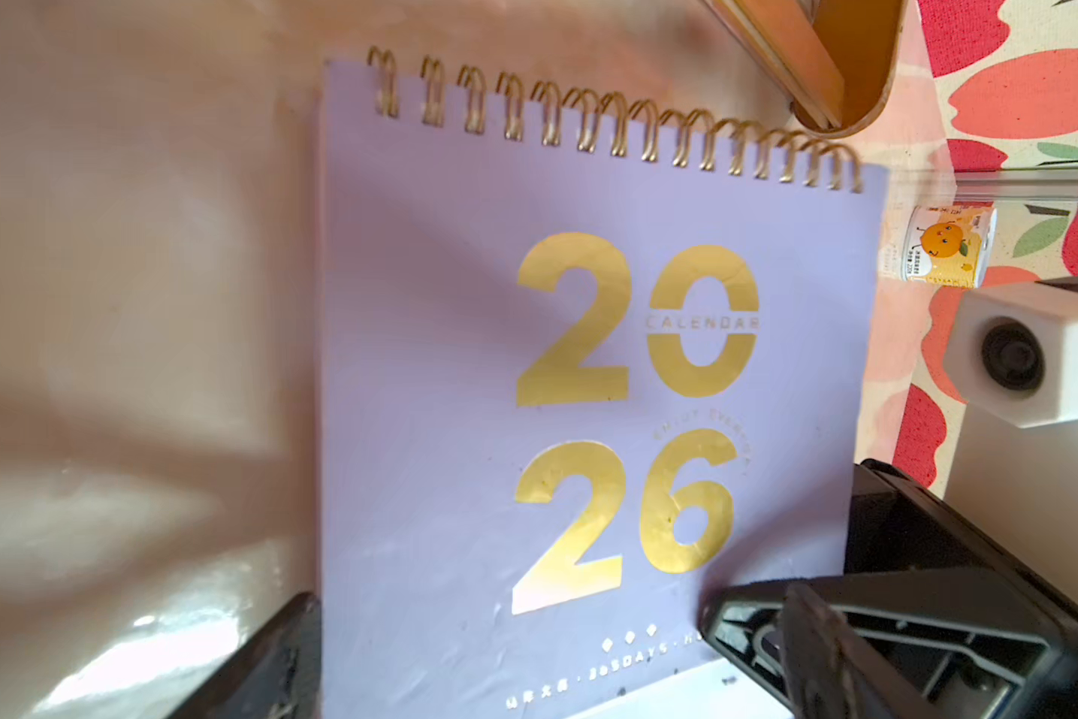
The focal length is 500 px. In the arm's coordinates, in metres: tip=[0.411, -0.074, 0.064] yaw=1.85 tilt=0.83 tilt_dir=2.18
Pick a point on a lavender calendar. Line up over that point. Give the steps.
Lavender calendar: at (596, 322)
Where the gripper would land: (479, 561)
Gap right in the image ≈ 0.029 m
Gap up in the image ≈ 0.047 m
Image right, in the arm's axes = (cos(yaw), sin(yaw)) = (cos(1.85), sin(1.85)) = (-0.276, 0.961)
Image up, in the arm's axes = (-sin(yaw), cos(yaw)) = (-0.961, -0.276)
Move = gap right × image right + gap up × image up = 0.029 × (-0.276, 0.961) + 0.047 × (-0.961, -0.276) = (-0.053, 0.015) m
New position = tip + move = (0.411, -0.074) + (-0.053, 0.015) = (0.358, -0.059) m
Distance to move = √((-0.053)² + 0.015²) = 0.055 m
Lined up before moving (within 0.02 m)? 0.055 ≥ 0.02, so no
